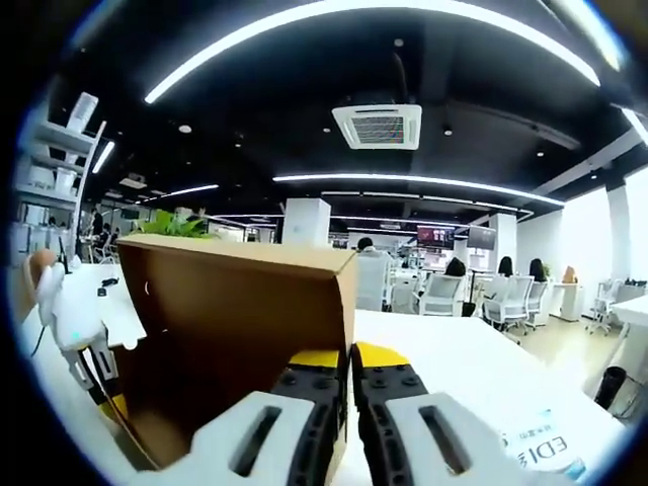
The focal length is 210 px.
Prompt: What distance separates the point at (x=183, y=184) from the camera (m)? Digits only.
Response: 4.05

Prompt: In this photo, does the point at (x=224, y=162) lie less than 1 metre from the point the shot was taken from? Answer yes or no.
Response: no

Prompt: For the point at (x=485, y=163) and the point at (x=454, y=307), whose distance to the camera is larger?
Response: point at (x=485, y=163)

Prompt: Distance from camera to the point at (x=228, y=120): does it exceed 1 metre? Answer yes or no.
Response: yes

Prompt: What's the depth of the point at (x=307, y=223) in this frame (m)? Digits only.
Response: 5.18

